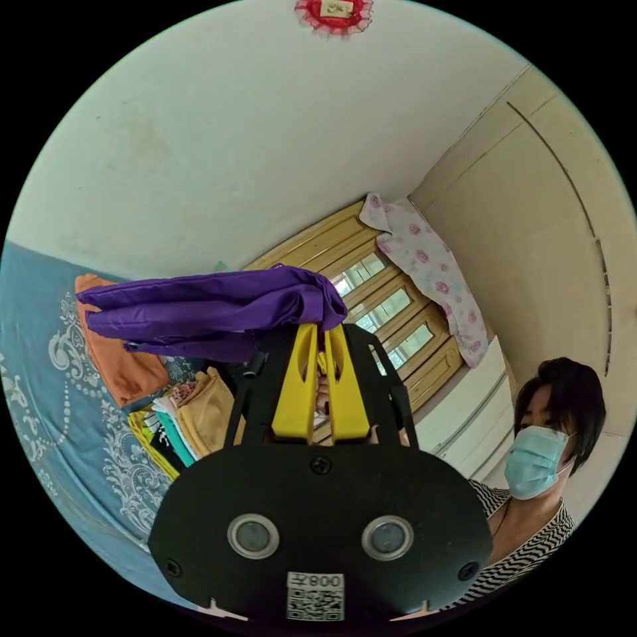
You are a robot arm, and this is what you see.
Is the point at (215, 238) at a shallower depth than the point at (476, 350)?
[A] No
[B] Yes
B

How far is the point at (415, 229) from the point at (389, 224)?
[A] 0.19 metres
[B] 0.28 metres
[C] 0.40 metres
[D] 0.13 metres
B

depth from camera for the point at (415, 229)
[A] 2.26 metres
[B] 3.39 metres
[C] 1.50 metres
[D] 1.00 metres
C

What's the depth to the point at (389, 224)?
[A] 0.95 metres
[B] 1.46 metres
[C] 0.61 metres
B

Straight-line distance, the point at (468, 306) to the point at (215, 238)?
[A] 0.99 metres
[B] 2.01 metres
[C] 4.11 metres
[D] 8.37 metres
B

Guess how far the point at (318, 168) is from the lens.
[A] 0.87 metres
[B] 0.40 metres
A

